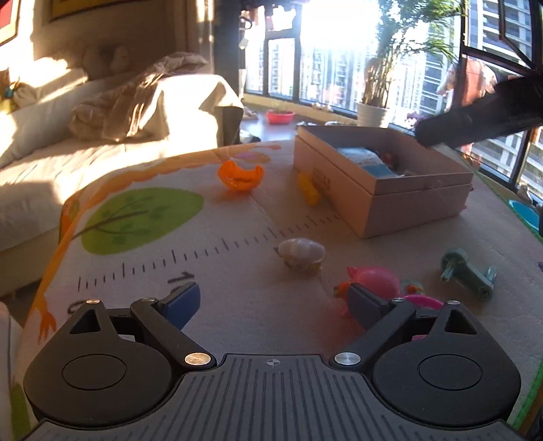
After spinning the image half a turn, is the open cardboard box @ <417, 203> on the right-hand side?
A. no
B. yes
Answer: A
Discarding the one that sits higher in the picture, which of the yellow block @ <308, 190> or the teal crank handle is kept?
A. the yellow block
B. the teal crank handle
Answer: B
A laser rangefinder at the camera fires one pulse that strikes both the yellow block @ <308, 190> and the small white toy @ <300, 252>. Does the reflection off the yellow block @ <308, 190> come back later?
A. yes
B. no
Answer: A
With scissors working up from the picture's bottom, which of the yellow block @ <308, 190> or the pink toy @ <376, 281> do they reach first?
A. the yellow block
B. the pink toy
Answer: B
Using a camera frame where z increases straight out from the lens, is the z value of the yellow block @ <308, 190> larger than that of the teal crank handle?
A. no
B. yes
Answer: B
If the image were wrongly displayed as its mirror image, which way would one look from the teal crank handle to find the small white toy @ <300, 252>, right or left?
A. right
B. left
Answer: A
